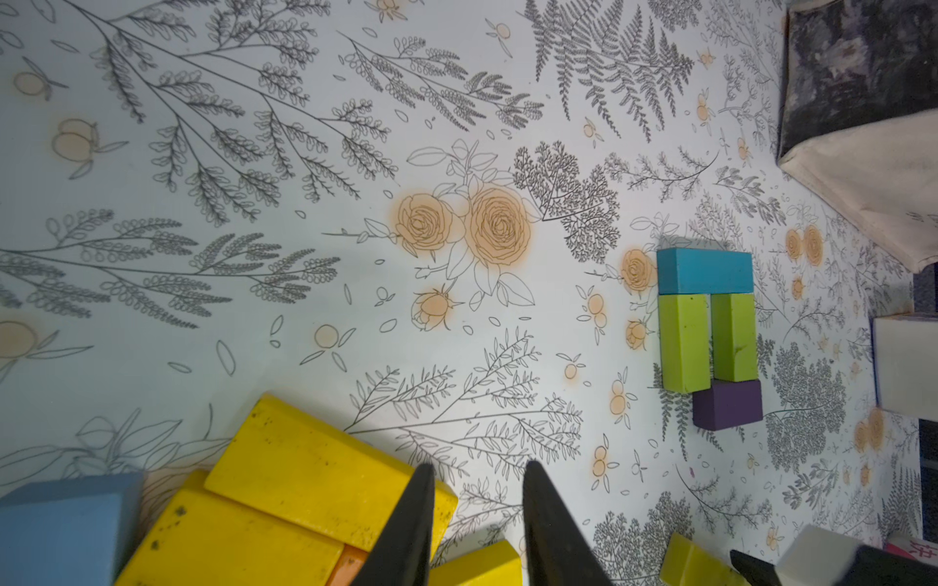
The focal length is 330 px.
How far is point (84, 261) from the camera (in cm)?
10.9
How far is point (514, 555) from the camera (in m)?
0.157
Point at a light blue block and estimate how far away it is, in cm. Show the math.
Position in the image: (695, 271)
Opposite edges: (705, 249), (705, 293)
Apparent size = 293 - 249 = 44 px
Physical size ≈ 2.8 cm
Depth = focal length × physical size / apparent size = 330 × 2.8 / 44 = 21.0 cm
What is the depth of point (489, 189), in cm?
17.5
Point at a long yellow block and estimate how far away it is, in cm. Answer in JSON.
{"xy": [294, 469], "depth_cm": 12.0}
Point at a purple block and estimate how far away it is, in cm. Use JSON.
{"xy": [728, 406], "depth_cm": 22.9}
